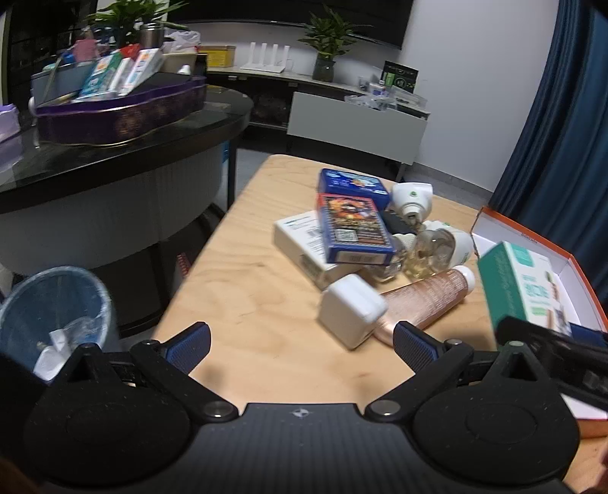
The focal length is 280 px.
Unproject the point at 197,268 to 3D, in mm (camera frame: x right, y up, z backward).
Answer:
(-94, -7, -242)

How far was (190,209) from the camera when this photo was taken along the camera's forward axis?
51.4 centimetres

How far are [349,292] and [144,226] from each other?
38.1 centimetres

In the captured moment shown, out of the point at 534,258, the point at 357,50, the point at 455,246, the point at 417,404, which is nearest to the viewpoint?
the point at 417,404

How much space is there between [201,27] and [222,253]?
1773mm

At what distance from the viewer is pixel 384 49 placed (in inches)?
47.98

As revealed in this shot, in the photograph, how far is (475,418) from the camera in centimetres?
4.8

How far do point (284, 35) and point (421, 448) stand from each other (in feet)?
5.748

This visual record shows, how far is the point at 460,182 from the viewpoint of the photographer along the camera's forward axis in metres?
1.646

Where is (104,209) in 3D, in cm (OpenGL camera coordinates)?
(-29.2, 7.5, -33.9)

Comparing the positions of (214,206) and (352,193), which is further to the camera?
(214,206)

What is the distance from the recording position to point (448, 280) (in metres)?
0.248

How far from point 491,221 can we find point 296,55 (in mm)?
1465

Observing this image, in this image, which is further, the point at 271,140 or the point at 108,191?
the point at 271,140

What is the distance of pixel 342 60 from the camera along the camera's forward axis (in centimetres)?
130.6

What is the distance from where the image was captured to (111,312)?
0.312 meters

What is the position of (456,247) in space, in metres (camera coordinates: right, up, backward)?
(0.162, 0.014, -0.266)

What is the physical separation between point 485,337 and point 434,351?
0.647 ft

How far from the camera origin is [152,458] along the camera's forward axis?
0.128 feet

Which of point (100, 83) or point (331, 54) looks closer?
point (100, 83)

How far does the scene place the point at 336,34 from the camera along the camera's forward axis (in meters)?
1.031

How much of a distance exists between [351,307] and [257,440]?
147mm

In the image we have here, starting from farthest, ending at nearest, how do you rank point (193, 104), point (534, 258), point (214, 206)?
1. point (214, 206)
2. point (193, 104)
3. point (534, 258)
